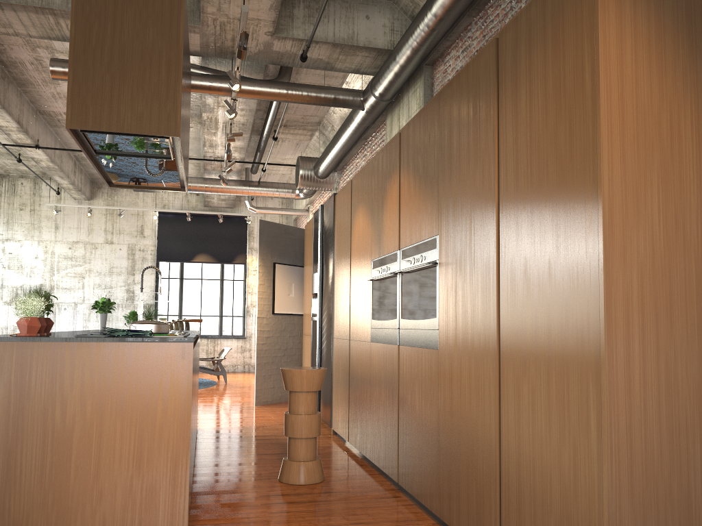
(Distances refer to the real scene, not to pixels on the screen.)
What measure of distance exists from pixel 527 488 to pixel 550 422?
410 mm

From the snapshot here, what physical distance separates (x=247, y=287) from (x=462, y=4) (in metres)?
12.9

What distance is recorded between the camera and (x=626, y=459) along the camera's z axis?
2420 millimetres

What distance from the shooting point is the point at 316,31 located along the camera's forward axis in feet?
23.3

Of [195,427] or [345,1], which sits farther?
[345,1]

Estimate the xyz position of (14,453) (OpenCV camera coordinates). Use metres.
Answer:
(-1.88, 0.96, 3.40)

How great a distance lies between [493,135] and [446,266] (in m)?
0.97

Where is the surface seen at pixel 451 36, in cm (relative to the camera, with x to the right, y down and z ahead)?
(104, -255, 629)

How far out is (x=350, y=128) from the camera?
29.3 ft

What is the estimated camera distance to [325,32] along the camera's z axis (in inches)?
280

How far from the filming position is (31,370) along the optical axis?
11.3 ft

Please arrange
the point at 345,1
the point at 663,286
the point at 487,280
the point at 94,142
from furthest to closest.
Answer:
the point at 345,1, the point at 94,142, the point at 487,280, the point at 663,286

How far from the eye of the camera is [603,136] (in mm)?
2493

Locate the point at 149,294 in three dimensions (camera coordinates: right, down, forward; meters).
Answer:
(-5.58, 0.32, 16.78)

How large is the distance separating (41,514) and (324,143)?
1008 cm

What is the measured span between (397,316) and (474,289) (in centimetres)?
151

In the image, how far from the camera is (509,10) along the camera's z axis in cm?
519

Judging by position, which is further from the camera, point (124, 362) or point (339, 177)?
point (339, 177)

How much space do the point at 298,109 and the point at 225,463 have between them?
715cm

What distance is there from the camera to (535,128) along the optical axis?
299 centimetres

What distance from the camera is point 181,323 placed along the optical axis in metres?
16.5

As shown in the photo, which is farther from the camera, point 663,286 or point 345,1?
point 345,1

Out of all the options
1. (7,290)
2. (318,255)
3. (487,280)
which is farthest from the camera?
(7,290)
